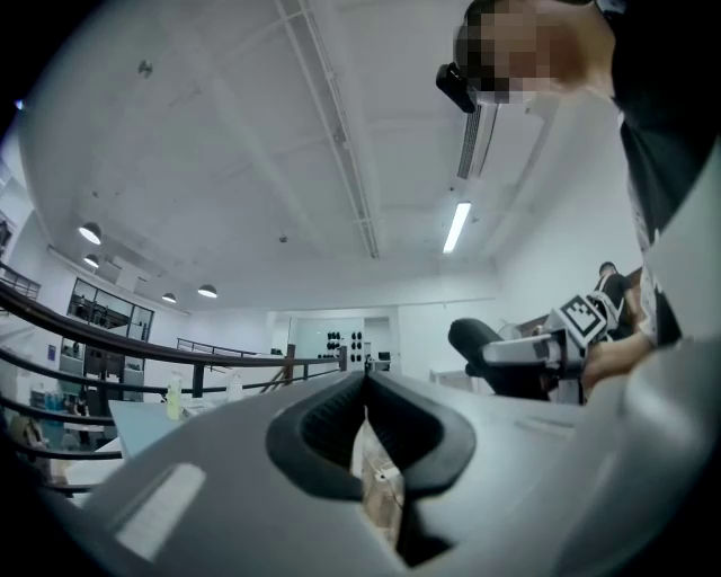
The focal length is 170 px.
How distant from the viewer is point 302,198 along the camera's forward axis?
9.445ft

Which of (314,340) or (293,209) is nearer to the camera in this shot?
(293,209)

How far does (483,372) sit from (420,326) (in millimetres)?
3886

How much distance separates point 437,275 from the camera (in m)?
4.044

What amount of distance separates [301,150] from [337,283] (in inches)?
119.16

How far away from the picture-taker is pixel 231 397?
0.703 metres

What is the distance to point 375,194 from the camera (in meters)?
2.644

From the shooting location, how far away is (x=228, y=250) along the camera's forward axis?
408.6 centimetres

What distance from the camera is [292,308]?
4.301 meters

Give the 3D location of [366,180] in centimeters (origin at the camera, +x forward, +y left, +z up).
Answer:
(237.0, -1.1, 166.9)

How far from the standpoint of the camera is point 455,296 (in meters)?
3.819

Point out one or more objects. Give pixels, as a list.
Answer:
- thin pale packet (380, 485)

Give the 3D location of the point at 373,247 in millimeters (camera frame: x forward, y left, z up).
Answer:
(3982, -179, 985)

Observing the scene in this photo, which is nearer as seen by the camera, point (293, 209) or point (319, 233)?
point (293, 209)

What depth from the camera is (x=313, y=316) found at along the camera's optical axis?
6081mm

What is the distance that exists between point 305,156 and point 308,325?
5.389 meters

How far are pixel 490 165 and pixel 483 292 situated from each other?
2.961 meters
